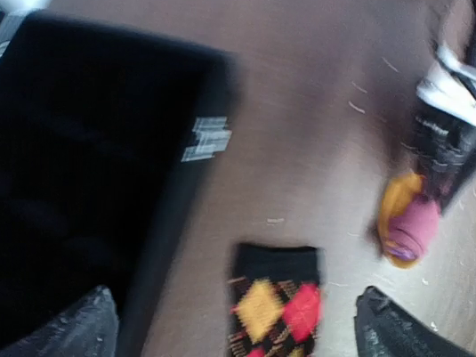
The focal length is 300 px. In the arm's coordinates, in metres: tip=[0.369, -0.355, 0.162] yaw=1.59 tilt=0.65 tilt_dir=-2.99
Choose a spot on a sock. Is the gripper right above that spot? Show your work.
Sock: pixel (275, 281)
Going straight down, the gripper lands at: (252, 255)
Offset right in the image ~ 0.020 m
Offset up in the image ~ -0.023 m
Image right, in the arm's axes = (cos(yaw), sin(yaw)) = (cos(1.59), sin(1.59)) = (-0.019, 1.000)
Image up, in the arm's axes = (-sin(yaw), cos(yaw)) = (-1.000, -0.019)
Move = offset right * image right + offset up * image up = 0.020 * (-0.019, 1.000) + (-0.023) * (-1.000, -0.019) = (0.023, 0.020) m
New position = tip + move = (0.369, -0.355) + (0.023, 0.020) = (0.392, -0.335) m
Length of the move = sqrt(0.023**2 + 0.020**2) = 0.030 m
Lined up (within 0.02 m)? 0.030 >= 0.02, so no
